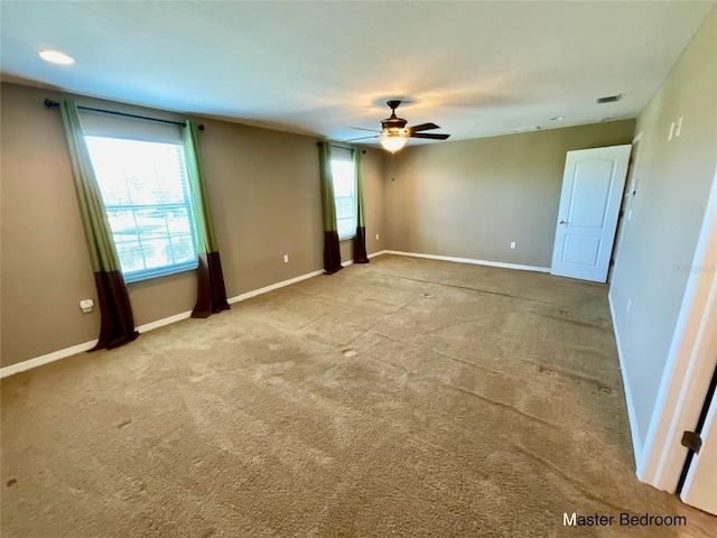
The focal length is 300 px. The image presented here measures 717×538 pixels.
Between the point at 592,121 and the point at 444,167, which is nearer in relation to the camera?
the point at 592,121

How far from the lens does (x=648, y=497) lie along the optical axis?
146 centimetres

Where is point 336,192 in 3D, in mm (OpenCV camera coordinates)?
(-416, -1462, 5688)

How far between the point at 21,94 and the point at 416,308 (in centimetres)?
420

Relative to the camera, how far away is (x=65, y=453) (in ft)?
5.92

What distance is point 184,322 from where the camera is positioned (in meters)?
3.57

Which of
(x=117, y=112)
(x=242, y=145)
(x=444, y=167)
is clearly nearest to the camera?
(x=117, y=112)

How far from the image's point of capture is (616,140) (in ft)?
14.3

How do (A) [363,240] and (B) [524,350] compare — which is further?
(A) [363,240]

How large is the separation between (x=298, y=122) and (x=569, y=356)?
13.1 feet

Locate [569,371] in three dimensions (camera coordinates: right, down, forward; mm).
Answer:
(1741, 845, 2461)

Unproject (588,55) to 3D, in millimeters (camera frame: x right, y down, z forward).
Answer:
(1588, -1472, 2059)

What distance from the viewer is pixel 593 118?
161 inches

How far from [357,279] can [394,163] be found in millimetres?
3024

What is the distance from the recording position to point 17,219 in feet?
8.21

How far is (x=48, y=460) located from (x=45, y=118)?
2.68 metres

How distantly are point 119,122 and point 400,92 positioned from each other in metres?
2.75

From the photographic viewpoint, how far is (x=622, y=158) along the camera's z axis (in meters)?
4.15

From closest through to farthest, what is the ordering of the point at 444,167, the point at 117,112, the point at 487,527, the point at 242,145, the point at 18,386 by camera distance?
the point at 487,527
the point at 18,386
the point at 117,112
the point at 242,145
the point at 444,167

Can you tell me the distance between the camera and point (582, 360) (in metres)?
2.61

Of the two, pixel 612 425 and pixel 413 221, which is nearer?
pixel 612 425

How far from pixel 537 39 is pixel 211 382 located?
10.9ft

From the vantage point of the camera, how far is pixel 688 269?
4.59 ft
